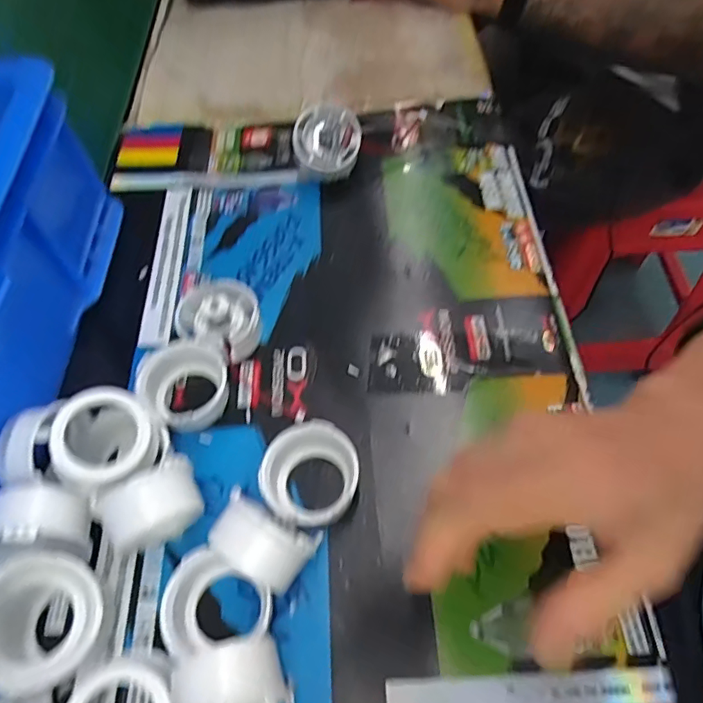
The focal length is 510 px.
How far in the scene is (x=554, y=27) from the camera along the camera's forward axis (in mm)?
510

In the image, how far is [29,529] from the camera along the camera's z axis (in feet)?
0.806

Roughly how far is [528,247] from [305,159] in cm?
18.8

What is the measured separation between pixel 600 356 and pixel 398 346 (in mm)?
809

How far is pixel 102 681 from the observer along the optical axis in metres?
0.234

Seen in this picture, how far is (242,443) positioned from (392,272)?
16.3 centimetres

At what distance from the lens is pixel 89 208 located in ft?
1.241

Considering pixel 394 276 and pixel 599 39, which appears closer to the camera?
pixel 394 276

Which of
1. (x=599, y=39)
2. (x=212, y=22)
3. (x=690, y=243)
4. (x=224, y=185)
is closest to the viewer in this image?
(x=224, y=185)

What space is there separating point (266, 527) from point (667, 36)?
54.2 cm

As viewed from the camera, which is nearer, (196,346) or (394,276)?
(196,346)

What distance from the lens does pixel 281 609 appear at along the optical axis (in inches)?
10.77

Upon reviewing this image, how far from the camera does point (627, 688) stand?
0.795 ft

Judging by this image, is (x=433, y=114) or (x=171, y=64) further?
(x=171, y=64)

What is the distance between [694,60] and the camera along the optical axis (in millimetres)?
474

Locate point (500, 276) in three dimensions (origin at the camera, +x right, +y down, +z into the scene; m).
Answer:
(0.106, -0.054, 0.367)

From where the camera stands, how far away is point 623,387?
3.354 ft

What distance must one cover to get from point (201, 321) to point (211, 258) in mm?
77

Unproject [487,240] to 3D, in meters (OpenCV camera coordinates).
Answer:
(0.101, -0.083, 0.383)

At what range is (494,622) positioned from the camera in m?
0.262

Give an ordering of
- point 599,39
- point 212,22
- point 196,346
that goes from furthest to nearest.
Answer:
1. point 212,22
2. point 599,39
3. point 196,346

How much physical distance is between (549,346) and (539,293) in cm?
4.3

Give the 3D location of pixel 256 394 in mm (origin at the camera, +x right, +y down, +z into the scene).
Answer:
(-62, 28, 335)
